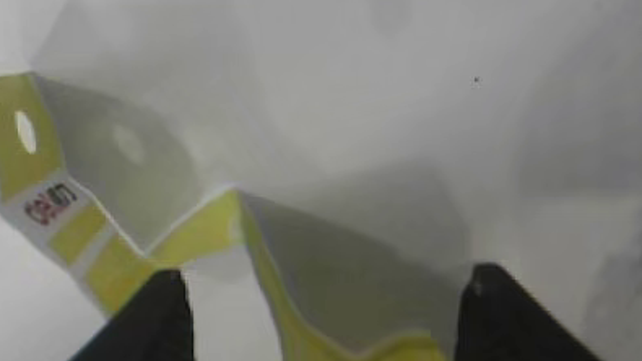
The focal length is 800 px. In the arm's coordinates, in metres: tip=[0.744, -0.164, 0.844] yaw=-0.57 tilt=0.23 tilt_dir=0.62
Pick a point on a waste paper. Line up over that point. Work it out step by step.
Waste paper: at (213, 252)
Where the gripper would land: (298, 198)
Gap right in the picture: about -0.018 m
Gap up in the picture: about -0.010 m
Picture right, in the arm's axes = (cos(yaw), sin(yaw)) = (cos(-0.57), sin(-0.57)) = (0.842, -0.540)
Picture up, in the arm's axes = (-sin(yaw), cos(yaw)) = (0.540, 0.842)
Move = gap right * picture right + gap up * picture up = -0.018 * (0.842, -0.540) + (-0.010) * (0.540, 0.842) = (-0.021, 0.001) m
Goal = tip + move = (0.744, -0.164) + (-0.021, 0.001) = (0.723, -0.163) m
Distance to move = sqrt((-0.021)^2 + 0.001^2) = 0.021 m
Lined up before moving (within 0.02 m)? 0.021 >= 0.02, so no
